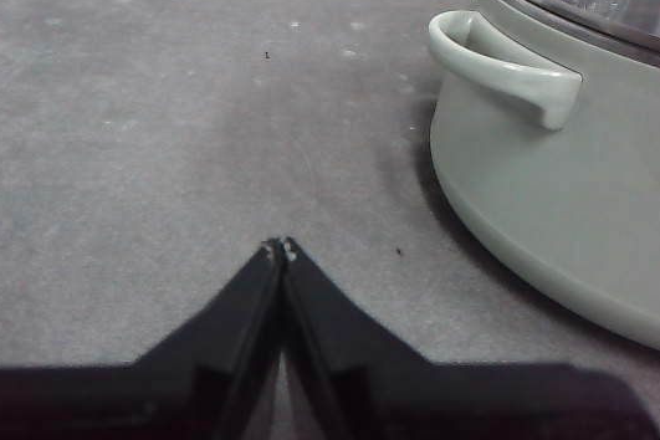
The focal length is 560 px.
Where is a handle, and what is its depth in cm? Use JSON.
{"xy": [528, 78], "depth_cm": 21.5}
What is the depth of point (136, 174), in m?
0.357
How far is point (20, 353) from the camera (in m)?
0.245
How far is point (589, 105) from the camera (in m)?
0.214
